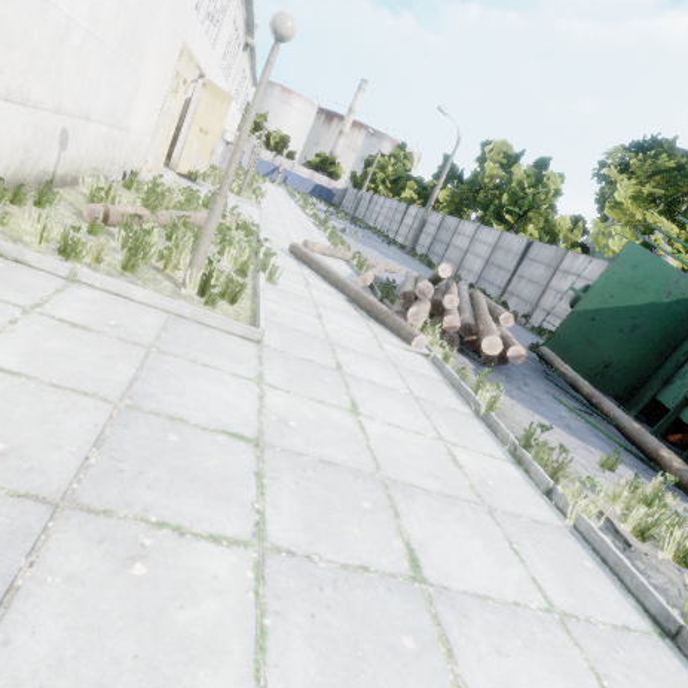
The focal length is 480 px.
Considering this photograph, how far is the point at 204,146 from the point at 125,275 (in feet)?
54.8

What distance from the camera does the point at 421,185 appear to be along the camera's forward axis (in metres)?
54.5

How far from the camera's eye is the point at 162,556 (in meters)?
2.34

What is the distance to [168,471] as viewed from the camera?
287 centimetres

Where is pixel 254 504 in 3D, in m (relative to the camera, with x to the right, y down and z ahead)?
(-0.53, 0.95, 2.94)

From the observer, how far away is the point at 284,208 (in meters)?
26.3

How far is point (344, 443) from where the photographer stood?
4.10m

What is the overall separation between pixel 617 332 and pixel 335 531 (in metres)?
10.9

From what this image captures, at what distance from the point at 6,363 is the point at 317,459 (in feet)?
7.29

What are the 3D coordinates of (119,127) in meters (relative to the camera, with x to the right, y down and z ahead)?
(-4.98, -4.84, 10.14)

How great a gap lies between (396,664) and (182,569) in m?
1.09

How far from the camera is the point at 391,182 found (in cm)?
6404

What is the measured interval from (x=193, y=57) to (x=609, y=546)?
1644 centimetres

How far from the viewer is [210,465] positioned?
3086mm

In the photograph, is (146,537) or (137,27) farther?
(137,27)

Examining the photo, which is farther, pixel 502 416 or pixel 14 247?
pixel 502 416

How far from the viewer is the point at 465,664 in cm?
254

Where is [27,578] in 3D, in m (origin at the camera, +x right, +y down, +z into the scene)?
(-1.26, 0.92, 1.97)

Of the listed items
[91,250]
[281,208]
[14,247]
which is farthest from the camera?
[281,208]

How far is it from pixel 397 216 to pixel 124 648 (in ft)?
146

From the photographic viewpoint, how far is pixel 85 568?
6.94 ft

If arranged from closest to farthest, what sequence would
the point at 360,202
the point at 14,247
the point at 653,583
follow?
the point at 653,583, the point at 14,247, the point at 360,202

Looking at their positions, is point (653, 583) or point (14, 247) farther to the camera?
point (14, 247)
